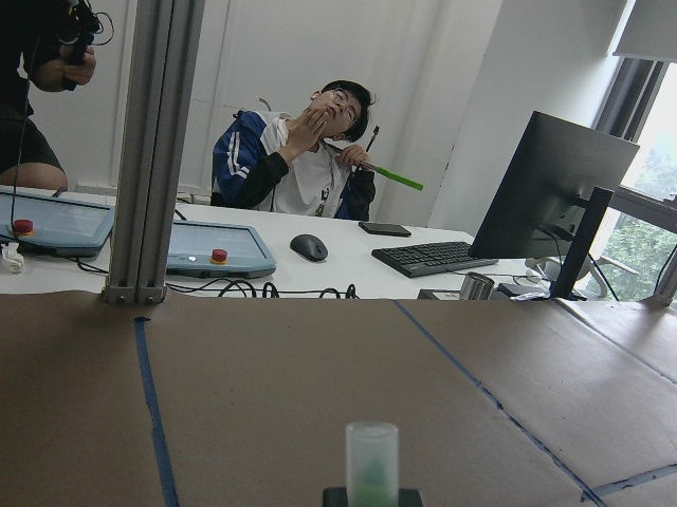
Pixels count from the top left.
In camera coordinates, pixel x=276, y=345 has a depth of 602 millimeters.
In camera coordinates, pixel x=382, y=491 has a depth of 214 millimeters.
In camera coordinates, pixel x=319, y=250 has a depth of 1170 millimeters.
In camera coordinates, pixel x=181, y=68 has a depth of 511 millimeters.
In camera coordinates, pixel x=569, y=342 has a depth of 844 millimeters.
